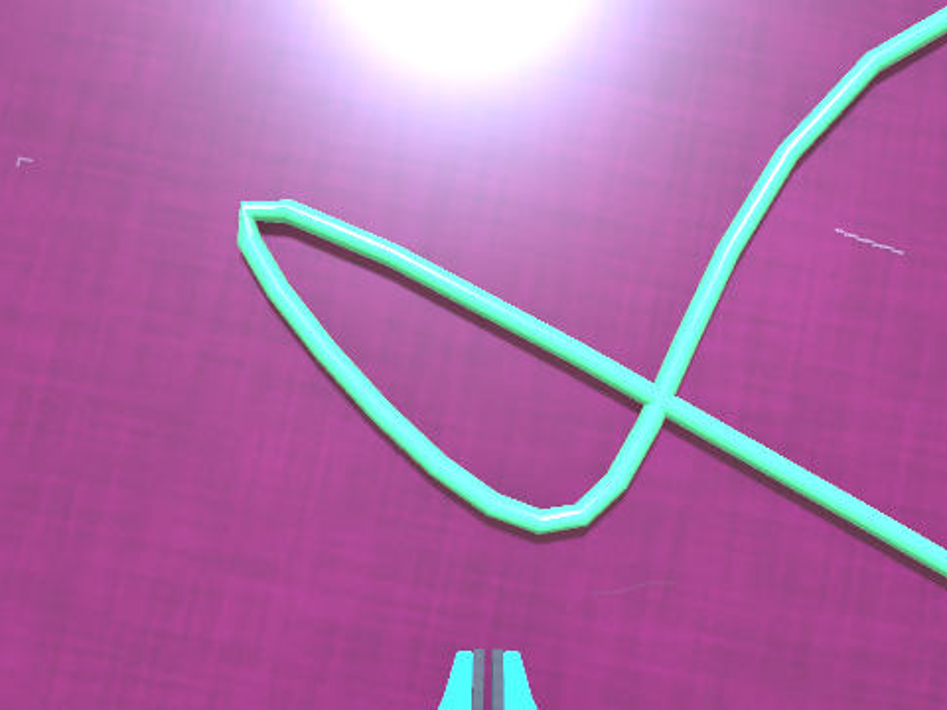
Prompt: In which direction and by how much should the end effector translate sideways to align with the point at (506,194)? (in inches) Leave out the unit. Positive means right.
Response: +0.1

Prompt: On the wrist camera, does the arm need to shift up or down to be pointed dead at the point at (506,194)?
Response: up

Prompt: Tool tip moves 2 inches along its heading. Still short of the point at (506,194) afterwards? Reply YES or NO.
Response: NO.

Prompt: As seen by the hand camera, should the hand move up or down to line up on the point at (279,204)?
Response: up

